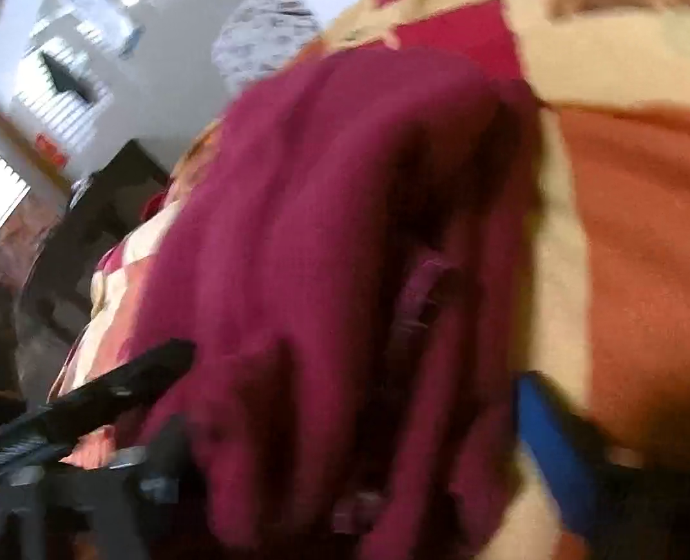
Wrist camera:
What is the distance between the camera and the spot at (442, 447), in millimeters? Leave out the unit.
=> 96
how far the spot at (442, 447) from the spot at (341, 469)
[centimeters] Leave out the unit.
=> 2.7
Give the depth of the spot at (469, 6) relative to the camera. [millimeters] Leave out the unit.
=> 298
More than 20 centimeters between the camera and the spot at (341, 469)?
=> No.
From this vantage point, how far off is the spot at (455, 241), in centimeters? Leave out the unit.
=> 11.6
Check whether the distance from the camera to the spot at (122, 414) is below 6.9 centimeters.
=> No.
